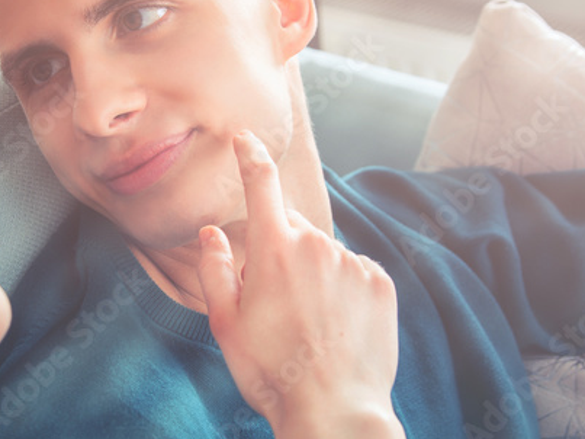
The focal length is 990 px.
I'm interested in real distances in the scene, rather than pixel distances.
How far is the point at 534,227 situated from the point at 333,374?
0.41 m

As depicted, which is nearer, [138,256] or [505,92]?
[138,256]

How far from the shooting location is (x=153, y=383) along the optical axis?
48 centimetres

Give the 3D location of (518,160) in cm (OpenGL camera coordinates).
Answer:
(20, 5, -92)

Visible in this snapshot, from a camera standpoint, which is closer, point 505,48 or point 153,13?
point 153,13

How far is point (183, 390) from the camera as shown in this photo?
489mm

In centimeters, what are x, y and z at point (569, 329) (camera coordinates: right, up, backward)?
(20, -8, -78)

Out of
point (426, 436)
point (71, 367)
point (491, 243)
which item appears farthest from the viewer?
point (491, 243)

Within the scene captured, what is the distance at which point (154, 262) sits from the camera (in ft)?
1.83

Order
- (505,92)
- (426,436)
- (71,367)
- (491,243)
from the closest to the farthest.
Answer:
1. (71,367)
2. (426,436)
3. (491,243)
4. (505,92)

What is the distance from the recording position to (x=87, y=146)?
0.52 metres

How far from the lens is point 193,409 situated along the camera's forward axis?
1.59 feet

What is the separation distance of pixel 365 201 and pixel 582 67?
12.3 inches

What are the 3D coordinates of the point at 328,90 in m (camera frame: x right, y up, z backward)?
(0.04, 0.14, -1.08)

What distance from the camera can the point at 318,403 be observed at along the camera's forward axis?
1.45 ft

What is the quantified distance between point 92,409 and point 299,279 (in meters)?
0.12

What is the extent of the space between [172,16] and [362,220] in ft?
0.70

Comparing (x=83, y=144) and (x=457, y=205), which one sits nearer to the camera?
(x=83, y=144)

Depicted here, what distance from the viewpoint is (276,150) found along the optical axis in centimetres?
59

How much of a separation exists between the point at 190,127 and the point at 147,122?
3 cm

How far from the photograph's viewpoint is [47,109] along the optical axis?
52cm

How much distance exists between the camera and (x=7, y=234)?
1.79ft

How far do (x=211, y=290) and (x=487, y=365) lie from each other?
0.26m
